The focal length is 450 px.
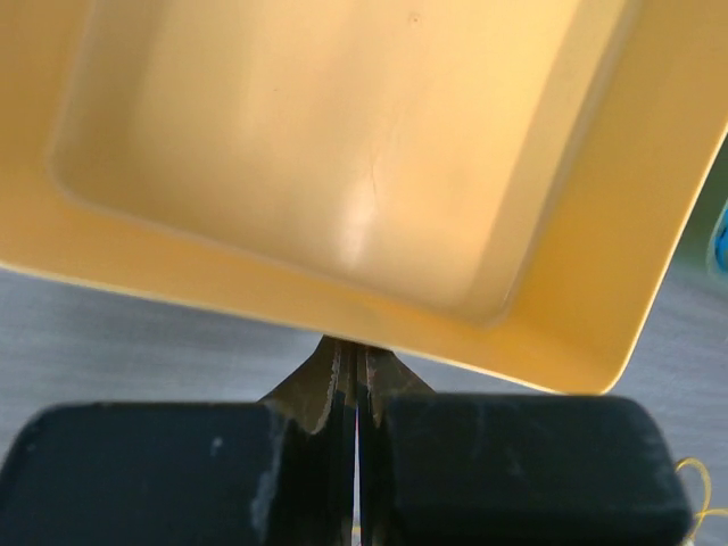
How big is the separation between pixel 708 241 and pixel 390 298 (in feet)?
0.63

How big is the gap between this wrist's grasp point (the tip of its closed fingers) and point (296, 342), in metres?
0.03

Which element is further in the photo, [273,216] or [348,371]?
[273,216]

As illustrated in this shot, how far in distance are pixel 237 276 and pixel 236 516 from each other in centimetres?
10.7

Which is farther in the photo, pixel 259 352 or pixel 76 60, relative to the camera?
pixel 259 352

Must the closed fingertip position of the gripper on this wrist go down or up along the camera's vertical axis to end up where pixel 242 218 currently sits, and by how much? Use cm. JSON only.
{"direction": "up", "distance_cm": 3.7}

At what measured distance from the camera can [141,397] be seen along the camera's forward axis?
149 millimetres

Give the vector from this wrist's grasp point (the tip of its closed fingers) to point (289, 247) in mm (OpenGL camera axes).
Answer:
(-23, 28, -6)

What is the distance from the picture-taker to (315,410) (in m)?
0.07

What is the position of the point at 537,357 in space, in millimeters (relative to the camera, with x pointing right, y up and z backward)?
(65, -31, -169)

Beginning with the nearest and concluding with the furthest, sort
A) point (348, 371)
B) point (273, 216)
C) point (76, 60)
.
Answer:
point (348, 371) < point (76, 60) < point (273, 216)

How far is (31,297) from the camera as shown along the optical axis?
13.0cm

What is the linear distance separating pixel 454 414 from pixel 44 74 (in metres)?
0.14

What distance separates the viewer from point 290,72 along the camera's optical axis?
141 millimetres

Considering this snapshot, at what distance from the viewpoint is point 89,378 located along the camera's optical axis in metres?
0.14

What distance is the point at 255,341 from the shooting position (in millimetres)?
160

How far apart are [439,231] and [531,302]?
0.171 ft

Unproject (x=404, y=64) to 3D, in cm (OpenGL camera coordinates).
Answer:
(1.4, 7.3, -15.4)

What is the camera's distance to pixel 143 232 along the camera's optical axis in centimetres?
13.4

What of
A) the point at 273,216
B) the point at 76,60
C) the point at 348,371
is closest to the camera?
the point at 348,371

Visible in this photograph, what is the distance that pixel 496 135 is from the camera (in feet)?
0.57

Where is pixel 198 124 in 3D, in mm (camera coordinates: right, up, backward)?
(-51, 46, -135)

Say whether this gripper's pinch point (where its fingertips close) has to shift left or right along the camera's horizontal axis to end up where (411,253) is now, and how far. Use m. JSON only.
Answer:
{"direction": "right", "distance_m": 0.021}

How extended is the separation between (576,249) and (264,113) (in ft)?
0.42

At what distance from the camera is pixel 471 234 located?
0.600ft

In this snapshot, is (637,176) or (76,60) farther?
(637,176)

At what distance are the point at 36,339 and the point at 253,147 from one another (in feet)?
0.29
